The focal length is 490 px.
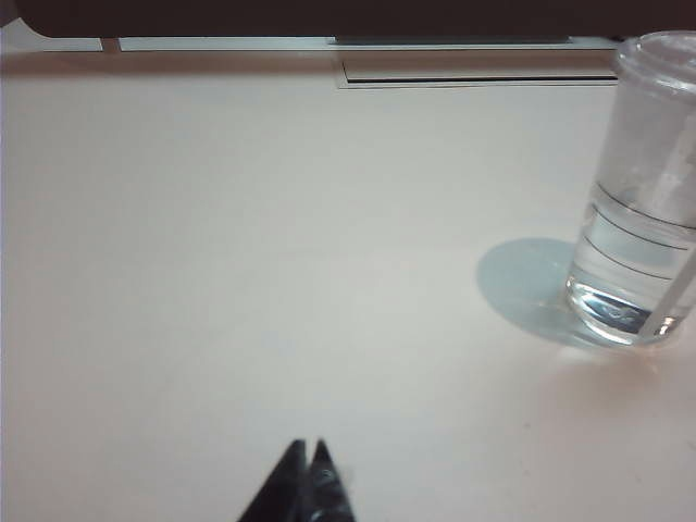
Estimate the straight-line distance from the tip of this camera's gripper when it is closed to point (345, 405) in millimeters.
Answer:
156

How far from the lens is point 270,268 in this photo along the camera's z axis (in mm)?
329

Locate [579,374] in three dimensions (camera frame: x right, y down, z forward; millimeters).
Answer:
(119, 60, 265)

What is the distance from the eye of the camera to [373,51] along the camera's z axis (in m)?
0.711

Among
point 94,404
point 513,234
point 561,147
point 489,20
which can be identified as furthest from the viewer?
point 489,20

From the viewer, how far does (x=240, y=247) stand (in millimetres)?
345

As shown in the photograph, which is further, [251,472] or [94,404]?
[94,404]

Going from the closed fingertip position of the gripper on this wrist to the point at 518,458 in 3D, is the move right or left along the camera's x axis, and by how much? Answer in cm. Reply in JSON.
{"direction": "right", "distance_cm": 8.3}

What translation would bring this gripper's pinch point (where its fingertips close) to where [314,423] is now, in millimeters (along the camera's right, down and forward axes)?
(-11, 40, 144)

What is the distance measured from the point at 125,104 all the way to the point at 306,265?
13.54 inches

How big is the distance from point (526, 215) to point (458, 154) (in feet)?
0.357

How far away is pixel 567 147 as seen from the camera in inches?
19.04

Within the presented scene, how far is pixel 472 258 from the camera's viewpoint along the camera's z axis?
0.343 m

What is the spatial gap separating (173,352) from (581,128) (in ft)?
1.497

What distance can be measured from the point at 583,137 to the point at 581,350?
0.987ft

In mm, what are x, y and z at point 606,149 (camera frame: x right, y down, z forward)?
(125, -57, 249)

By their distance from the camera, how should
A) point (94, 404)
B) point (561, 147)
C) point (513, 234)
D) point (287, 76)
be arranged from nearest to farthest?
point (94, 404) < point (513, 234) < point (561, 147) < point (287, 76)

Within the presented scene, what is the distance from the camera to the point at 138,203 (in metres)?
0.385

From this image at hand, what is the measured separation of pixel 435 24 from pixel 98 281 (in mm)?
590

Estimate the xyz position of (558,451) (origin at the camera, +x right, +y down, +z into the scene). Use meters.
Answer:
(0.093, 0.088, 0.230)

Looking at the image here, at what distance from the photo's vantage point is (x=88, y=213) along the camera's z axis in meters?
0.374

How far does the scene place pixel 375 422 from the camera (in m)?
0.240

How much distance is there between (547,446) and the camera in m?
0.232

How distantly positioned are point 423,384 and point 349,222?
6.07 inches

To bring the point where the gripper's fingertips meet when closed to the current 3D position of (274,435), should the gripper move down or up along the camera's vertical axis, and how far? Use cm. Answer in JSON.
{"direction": "down", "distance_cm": 4.4}

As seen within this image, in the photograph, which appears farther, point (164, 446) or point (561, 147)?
point (561, 147)

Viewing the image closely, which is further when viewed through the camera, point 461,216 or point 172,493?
point 461,216
